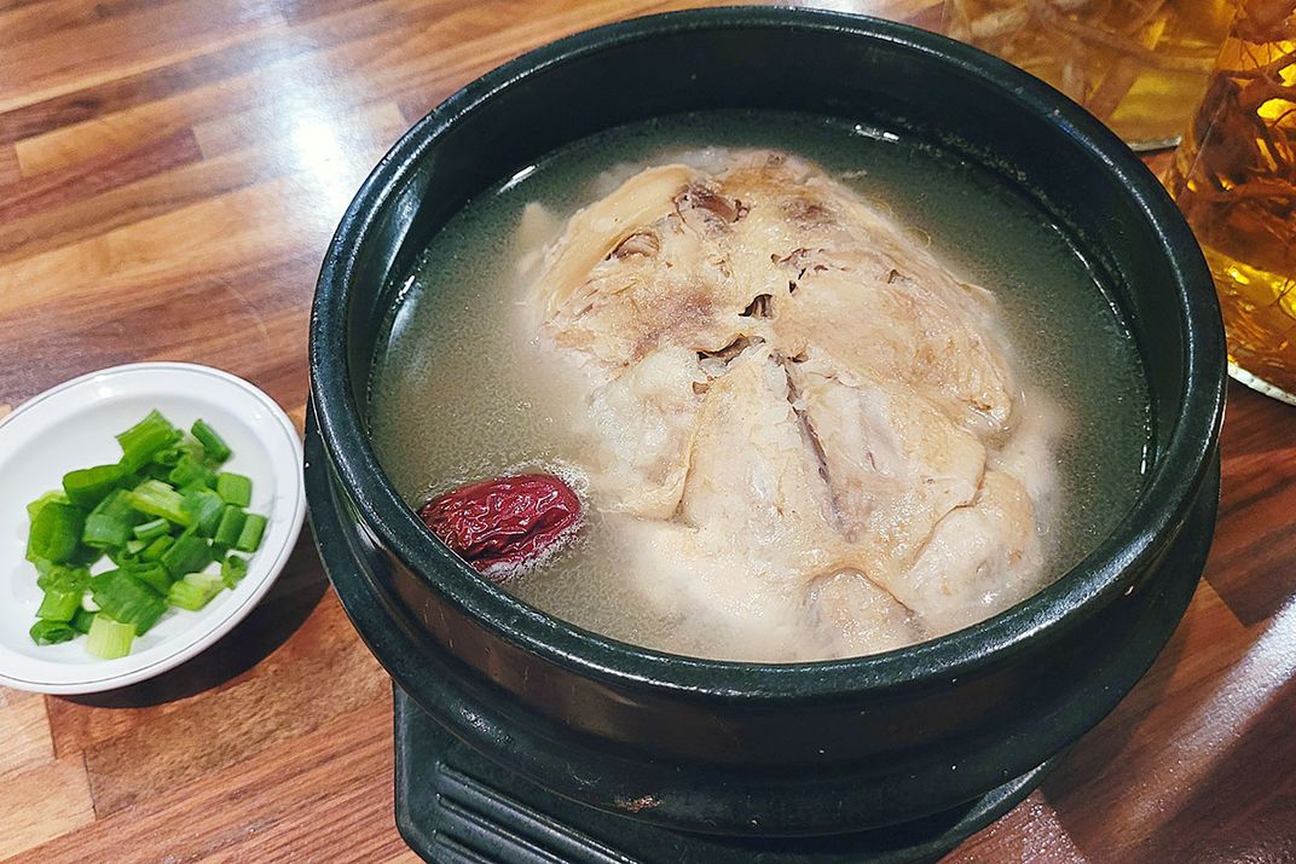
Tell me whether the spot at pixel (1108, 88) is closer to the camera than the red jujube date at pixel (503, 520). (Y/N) N
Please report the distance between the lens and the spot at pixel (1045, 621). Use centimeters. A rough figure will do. 30
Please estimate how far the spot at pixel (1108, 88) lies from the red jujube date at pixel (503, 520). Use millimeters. 220
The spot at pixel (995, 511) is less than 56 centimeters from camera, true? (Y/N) Y
